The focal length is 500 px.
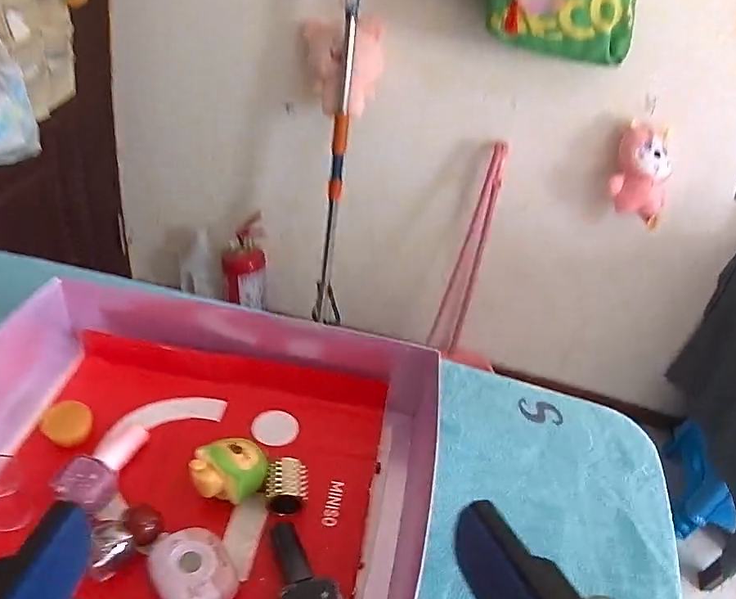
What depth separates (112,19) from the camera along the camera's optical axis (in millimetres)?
1101

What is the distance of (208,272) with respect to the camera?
140.5 centimetres

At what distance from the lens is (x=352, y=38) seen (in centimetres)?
98.6

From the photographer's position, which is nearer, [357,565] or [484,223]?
[357,565]

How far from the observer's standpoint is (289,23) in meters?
1.078

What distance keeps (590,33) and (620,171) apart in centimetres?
36.0

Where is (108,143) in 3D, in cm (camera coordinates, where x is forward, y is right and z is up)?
(126.6, -72.3, 47.8)

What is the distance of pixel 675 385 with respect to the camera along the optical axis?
1331 millimetres

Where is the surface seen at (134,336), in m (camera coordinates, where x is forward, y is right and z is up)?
(0.368, -0.185, -0.027)

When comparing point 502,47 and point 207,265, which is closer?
point 502,47

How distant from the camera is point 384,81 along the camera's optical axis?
112.6cm

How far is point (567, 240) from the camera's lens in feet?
4.091

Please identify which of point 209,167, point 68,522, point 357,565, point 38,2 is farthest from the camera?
point 209,167

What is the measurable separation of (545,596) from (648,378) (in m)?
1.605

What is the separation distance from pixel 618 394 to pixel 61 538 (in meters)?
1.656

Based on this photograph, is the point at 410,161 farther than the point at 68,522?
Yes

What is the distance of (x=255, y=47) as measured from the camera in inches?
44.15

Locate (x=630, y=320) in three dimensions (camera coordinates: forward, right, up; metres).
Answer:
(1.322, 0.769, -0.034)

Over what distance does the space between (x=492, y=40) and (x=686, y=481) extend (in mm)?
1268

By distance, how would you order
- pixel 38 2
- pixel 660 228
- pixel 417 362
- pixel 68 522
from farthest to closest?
pixel 660 228 > pixel 38 2 > pixel 417 362 > pixel 68 522

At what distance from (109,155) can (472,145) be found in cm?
100.2

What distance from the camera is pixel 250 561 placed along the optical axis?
25.7 centimetres

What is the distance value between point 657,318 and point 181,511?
4.638 feet
